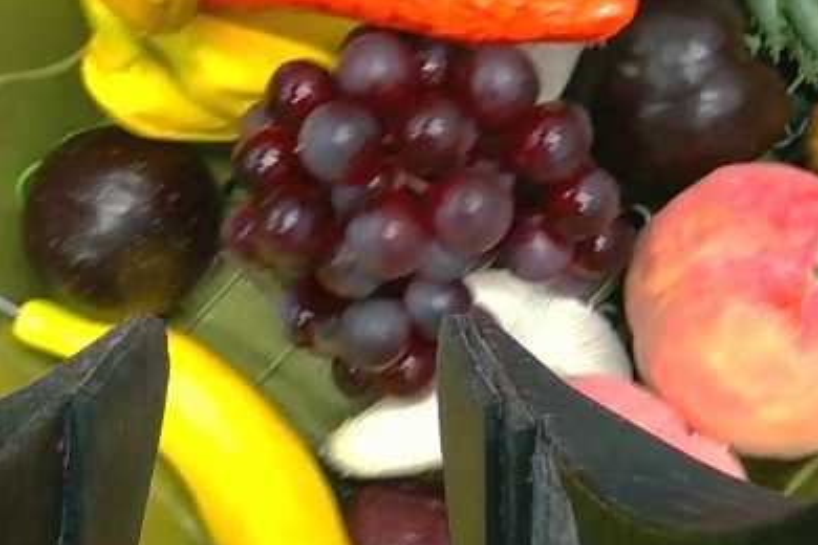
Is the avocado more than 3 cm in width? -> yes
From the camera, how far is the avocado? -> ~27.2 cm
